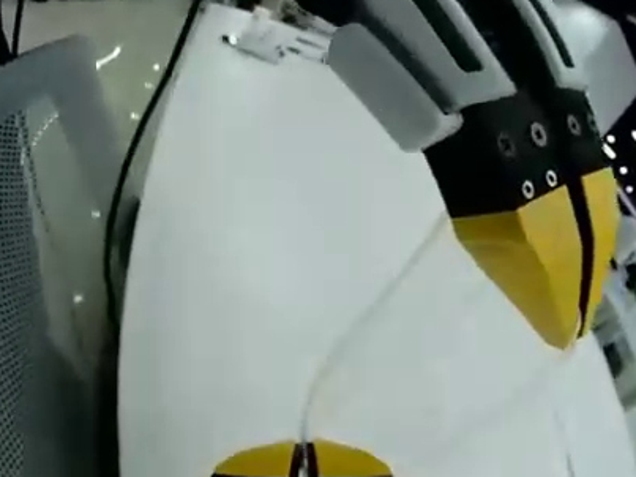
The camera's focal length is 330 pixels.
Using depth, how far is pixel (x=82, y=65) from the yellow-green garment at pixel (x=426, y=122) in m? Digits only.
not in this picture
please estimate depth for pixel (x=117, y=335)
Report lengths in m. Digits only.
0.200
